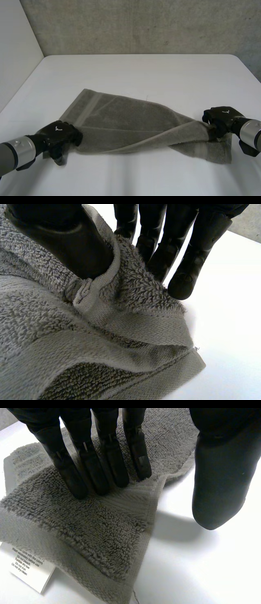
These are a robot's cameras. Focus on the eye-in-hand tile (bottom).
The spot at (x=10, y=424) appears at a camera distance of 56.2 cm.
